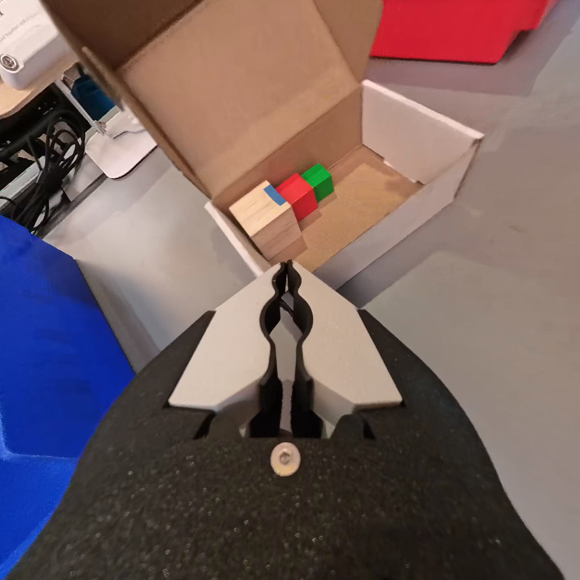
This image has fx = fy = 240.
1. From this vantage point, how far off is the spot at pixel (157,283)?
24.9 centimeters
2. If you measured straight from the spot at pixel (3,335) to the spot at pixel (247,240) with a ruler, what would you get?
15.7 centimeters
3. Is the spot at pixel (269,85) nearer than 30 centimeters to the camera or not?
yes
